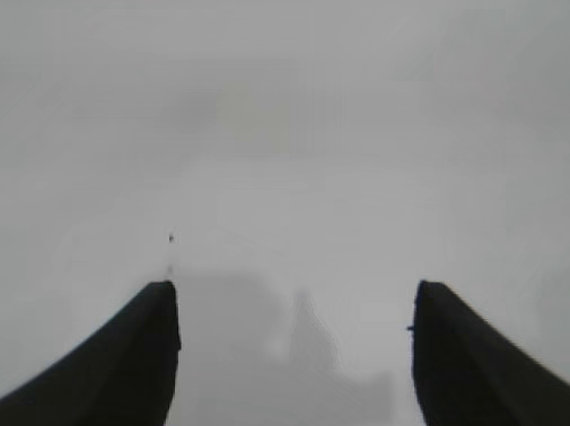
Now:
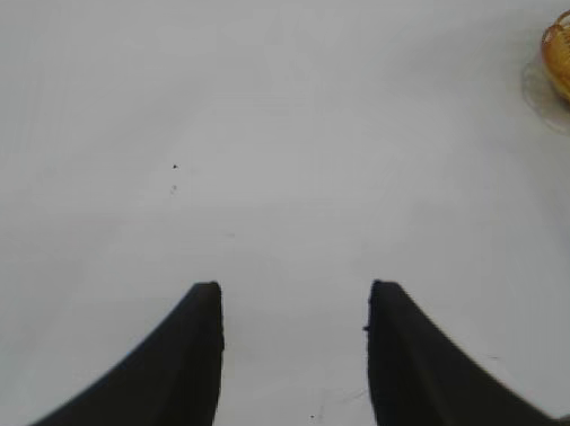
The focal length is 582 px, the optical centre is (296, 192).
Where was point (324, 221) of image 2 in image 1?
[351, 345]
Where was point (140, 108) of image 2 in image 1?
[137, 136]
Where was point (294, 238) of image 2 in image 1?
[312, 365]
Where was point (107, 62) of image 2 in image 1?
[96, 51]
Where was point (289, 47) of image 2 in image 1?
[335, 52]
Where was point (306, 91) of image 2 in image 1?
[350, 134]
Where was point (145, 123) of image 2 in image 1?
[142, 161]
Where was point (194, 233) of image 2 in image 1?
[195, 341]
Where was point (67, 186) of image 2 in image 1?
[47, 249]
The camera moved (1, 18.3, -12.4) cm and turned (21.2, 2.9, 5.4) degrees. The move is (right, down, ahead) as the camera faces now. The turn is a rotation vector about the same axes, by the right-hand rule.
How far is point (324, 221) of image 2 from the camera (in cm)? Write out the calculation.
In image 1: (351, 345)
Lens distortion: small
Without the rotation = (351, 345) rotated by (-21.2, -2.9, -5.4) degrees = (357, 606)
Disparity in y = 606 - 221 = 385 px
Pixels from centre = 606 - 192 = 414 px
Depth = (focal length * move down - pixels from centre * move ahead) / disparity = (582 * 18.3 - 414 * (-12.4)) / 385 = (10650.6 - (-5133.6)) / 385 = 15784.2 / 385 = 41.0 cm
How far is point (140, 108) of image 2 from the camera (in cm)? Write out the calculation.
In image 1: (137, 136)
Lens distortion: small
Without the rotation = (137, 136) rotated by (-21.2, -2.9, -5.4) degrees = (103, 374)
Disparity in y = 374 - 108 = 266 px
Pixels from centre = 374 - 192 = 182 px
Depth = (focal length * move down - pixels from centre * move ahead) / disparity = (582 * 18.3 - 182 * (-12.4)) / 266 = (10650.6 - (-2256.8)) / 266 = 12907.4 / 266 = 48.5 cm
